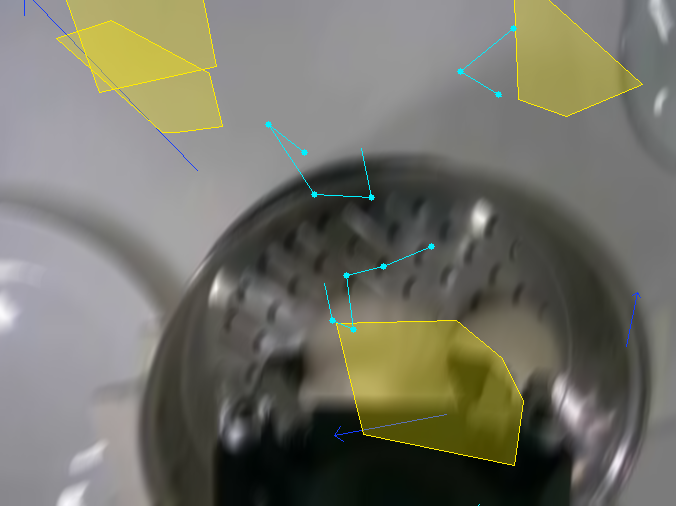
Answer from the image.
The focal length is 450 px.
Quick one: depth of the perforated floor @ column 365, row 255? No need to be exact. 303 millimetres
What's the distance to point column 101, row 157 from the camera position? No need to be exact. 409 millimetres
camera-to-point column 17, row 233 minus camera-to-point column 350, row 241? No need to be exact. 103 millimetres
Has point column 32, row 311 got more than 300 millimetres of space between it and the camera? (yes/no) yes
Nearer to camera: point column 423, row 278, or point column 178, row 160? point column 423, row 278
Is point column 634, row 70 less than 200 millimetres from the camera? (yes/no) no
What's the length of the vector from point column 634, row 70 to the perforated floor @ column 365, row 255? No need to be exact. 368 millimetres
